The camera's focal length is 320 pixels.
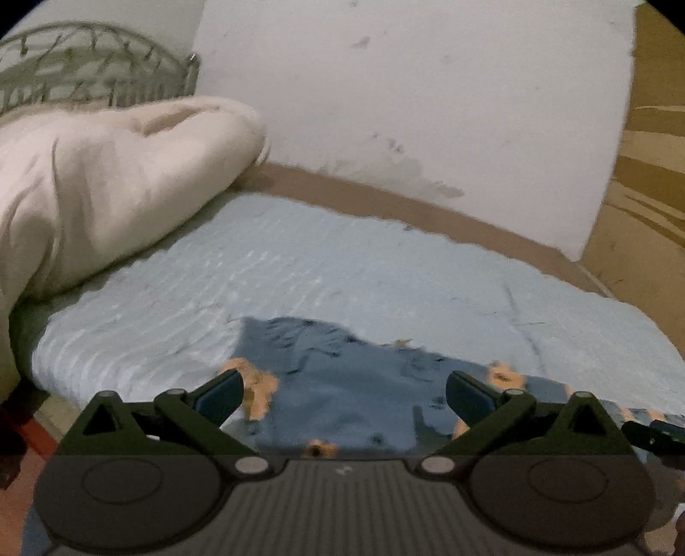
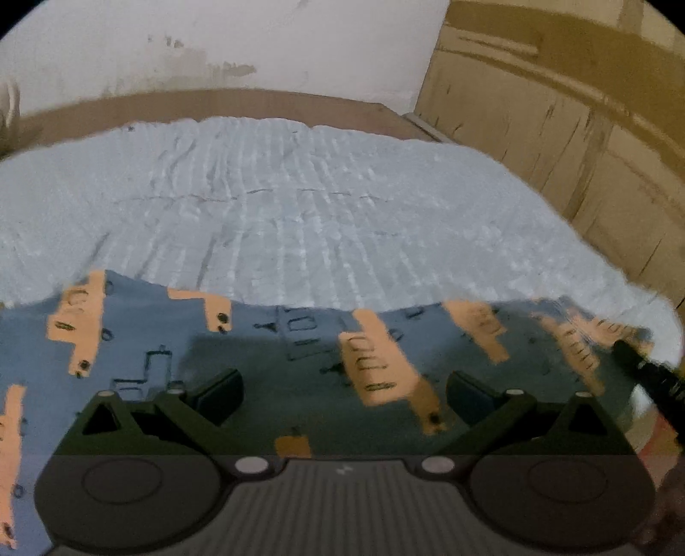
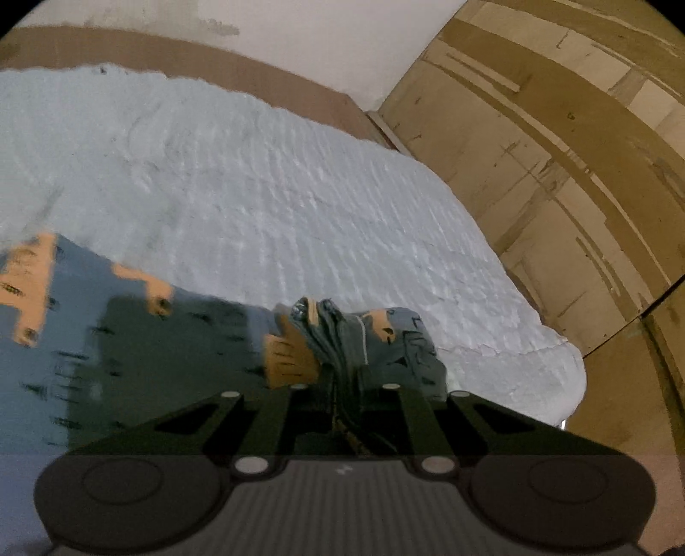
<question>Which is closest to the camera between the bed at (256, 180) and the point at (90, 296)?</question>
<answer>point at (90, 296)</answer>
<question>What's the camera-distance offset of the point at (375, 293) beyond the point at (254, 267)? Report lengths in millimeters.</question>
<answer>53</answer>
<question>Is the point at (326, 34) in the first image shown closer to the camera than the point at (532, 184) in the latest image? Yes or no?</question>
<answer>no</answer>
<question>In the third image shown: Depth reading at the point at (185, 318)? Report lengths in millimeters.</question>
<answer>178</answer>
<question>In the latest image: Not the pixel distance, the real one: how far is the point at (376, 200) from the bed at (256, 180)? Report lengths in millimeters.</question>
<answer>197</answer>
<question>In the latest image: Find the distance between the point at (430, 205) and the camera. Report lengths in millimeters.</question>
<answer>571</answer>
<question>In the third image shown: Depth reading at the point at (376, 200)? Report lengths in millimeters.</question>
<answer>461</answer>
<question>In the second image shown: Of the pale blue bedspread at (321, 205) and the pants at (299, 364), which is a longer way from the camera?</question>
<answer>pale blue bedspread</answer>
